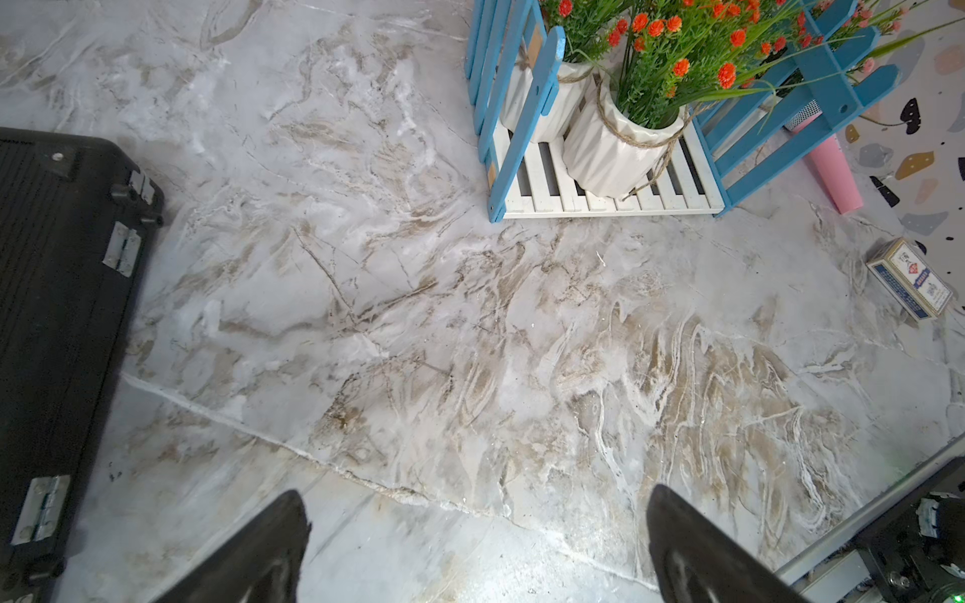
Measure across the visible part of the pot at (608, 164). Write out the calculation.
True size: about 8.5 cm
Edges: (579, 112), (656, 163)
Size in the image = sqrt((656 - 579)^2 + (163 - 112)^2) = 92 px
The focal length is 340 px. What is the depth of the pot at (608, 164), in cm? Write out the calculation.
Distance = focal length * true size / size in the image = 340 * 8.5 / 92 = 31.4 cm
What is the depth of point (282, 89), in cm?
34.4
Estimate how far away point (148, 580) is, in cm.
21.7
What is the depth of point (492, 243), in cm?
33.9
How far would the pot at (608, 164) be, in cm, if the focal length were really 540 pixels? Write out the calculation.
Distance = focal length * true size / size in the image = 540 * 8.5 / 92 = 49.9 cm
